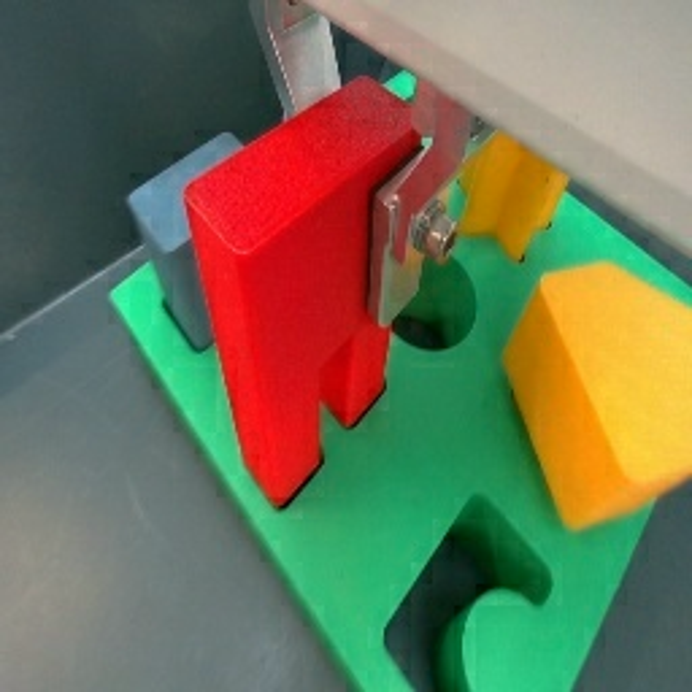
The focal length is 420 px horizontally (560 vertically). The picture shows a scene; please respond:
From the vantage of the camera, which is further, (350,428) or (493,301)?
(493,301)

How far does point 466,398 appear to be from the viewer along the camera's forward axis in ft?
0.63

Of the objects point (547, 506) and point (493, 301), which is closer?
point (547, 506)

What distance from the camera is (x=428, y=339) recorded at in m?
0.26

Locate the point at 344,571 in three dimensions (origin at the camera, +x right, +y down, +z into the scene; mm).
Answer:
(2, 65, 160)

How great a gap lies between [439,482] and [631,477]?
0.227 ft

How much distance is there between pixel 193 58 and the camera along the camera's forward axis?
0.27 metres

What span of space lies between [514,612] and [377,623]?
5.2cm

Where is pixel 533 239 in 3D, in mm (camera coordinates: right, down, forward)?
(111, -45, 237)

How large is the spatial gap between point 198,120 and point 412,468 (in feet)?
0.74

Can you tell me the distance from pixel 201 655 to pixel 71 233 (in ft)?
0.66

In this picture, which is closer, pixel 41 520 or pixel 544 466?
pixel 544 466

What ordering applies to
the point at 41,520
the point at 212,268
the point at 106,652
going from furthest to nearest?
the point at 41,520
the point at 106,652
the point at 212,268

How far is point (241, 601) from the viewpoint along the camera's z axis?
0.655ft

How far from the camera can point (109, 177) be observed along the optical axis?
0.857 ft

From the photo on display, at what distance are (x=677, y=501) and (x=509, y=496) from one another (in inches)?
5.02

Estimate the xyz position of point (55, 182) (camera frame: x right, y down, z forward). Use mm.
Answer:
(-165, -72, 244)

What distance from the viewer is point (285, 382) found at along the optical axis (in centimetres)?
13.4

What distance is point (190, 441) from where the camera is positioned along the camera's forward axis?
0.23 m

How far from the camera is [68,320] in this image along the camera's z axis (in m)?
0.26

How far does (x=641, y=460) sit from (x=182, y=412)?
0.17 metres

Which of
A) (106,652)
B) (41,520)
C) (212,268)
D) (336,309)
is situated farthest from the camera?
(41,520)

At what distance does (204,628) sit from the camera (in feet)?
0.64
